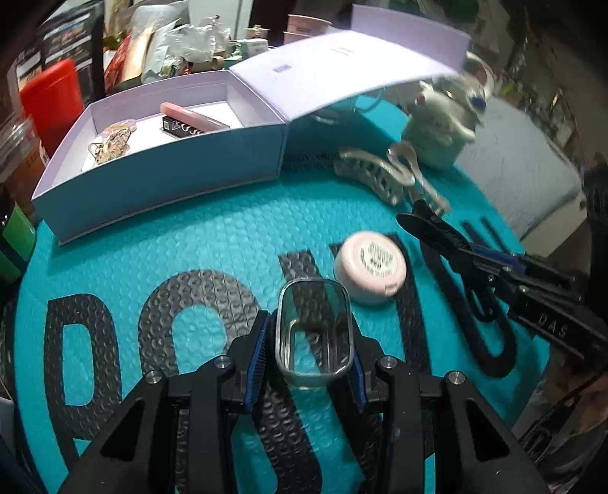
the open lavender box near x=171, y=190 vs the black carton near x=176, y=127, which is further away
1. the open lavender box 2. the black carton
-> 2
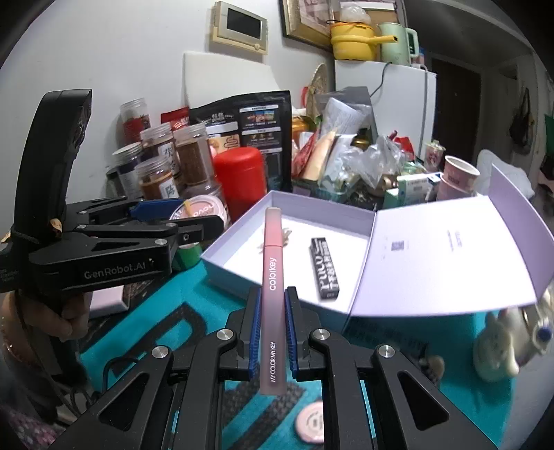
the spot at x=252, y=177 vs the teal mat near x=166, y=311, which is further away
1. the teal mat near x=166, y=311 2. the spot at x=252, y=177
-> 2
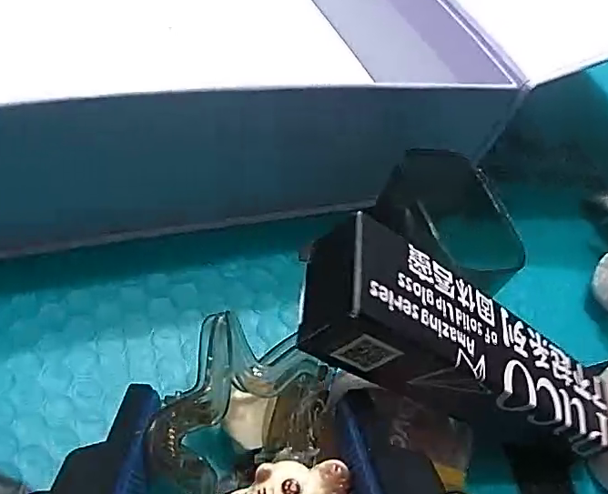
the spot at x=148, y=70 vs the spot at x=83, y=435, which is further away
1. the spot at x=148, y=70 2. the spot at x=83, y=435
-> 1
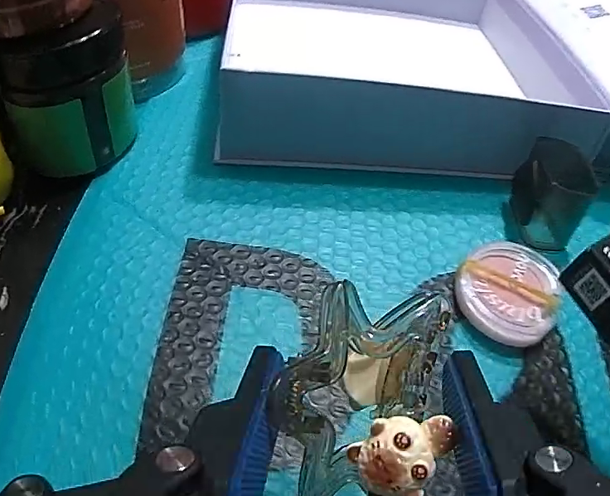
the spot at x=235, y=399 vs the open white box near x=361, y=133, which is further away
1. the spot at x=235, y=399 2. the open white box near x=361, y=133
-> 2
